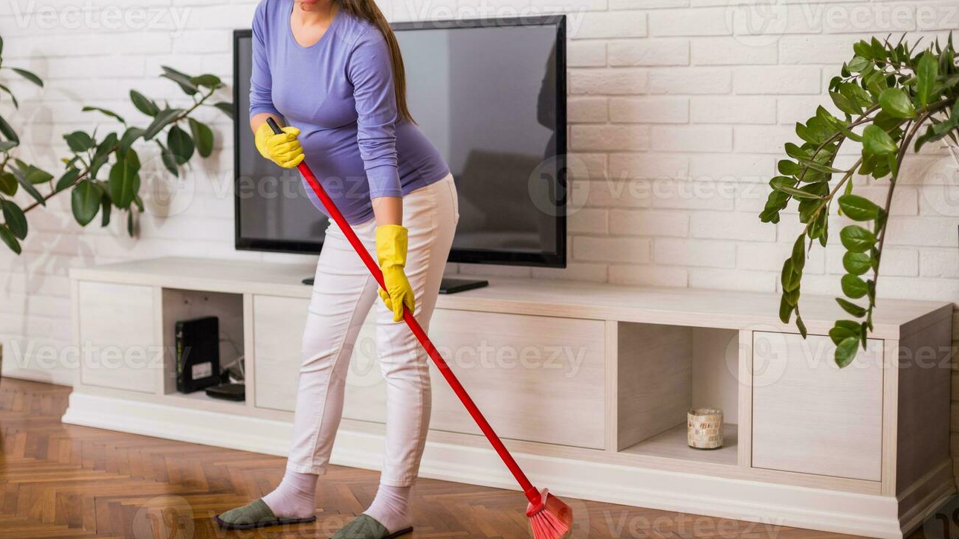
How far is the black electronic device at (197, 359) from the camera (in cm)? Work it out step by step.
Edges: (196, 318), (197, 391)
Real size ≈ 22.9 cm
Size in pixels = √((197 − 196)² + (391 − 318)²) = 73 px
Focal length ≈ 1100 px
Distance from the camera = focal length × real size / size in pixels = 1100 × 22.9 / 73 = 345.1 cm
